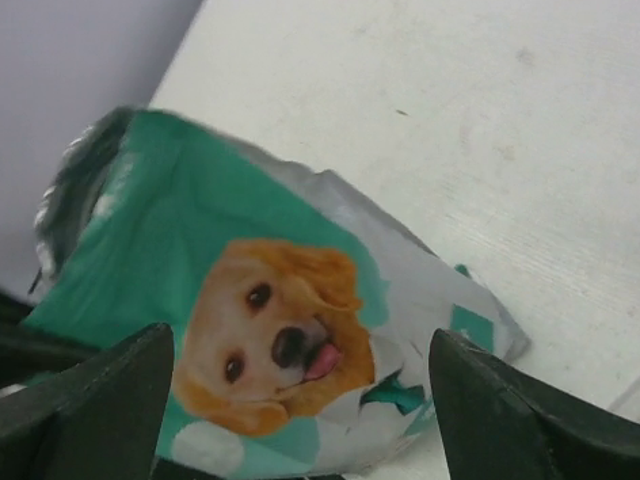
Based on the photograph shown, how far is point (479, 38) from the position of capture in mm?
550

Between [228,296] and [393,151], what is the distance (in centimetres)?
37.1

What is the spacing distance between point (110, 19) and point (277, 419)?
689 millimetres

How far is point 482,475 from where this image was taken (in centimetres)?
10.3

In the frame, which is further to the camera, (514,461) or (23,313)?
(23,313)

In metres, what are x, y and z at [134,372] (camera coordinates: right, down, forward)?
(-0.040, 0.029, 0.114)

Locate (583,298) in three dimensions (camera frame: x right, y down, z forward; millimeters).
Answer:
(220, 50, 444)

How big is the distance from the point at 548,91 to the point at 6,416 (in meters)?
0.522

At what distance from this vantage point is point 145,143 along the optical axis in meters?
0.203

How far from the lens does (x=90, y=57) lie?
2.505ft

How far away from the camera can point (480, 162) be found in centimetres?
51.9

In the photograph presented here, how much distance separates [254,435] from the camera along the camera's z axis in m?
0.270

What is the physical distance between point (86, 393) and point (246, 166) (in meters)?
0.147

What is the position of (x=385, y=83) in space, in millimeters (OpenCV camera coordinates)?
(72, -171, 595)

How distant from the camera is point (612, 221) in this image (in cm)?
44.8

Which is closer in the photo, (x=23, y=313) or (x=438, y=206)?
(x=23, y=313)

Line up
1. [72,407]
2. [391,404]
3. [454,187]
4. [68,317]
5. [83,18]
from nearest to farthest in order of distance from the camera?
[72,407]
[68,317]
[391,404]
[454,187]
[83,18]

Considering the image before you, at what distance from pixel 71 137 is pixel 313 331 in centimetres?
66.8

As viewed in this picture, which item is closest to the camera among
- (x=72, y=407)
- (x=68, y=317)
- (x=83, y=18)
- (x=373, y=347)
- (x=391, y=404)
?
(x=72, y=407)

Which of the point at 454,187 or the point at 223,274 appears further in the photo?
the point at 454,187

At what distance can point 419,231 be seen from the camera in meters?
0.534

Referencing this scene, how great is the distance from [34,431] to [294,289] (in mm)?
187

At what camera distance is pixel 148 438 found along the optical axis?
12.4 cm
